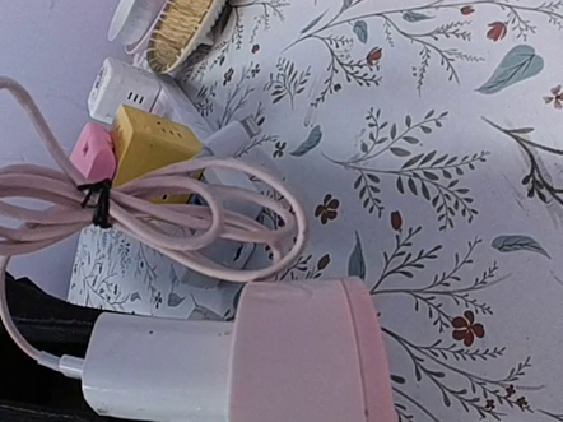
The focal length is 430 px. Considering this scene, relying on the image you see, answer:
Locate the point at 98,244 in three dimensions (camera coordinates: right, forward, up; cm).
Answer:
(-25.7, 57.2, -4.3)

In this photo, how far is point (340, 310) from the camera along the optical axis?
0.279ft

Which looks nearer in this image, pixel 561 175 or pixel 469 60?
pixel 561 175

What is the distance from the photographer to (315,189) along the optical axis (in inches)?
9.81

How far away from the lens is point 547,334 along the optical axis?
13.1 cm

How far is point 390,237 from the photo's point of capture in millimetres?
199

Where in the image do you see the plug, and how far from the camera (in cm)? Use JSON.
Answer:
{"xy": [158, 378], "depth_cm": 9.9}

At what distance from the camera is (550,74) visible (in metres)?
0.152

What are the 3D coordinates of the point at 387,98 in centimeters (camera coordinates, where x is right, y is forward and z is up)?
(5.6, 22.2, 6.0)

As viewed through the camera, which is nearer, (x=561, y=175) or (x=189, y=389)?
(x=189, y=389)

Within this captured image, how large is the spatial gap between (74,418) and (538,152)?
18.6 cm

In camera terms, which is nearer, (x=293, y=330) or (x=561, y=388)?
(x=293, y=330)

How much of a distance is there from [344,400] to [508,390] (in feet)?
0.351

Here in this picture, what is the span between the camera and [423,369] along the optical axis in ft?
0.550

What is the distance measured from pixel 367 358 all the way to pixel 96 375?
0.073m

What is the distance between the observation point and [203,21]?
37.1 cm

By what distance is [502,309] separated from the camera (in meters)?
0.148

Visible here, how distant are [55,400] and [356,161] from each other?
185 millimetres

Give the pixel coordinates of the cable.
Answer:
(94, 212)
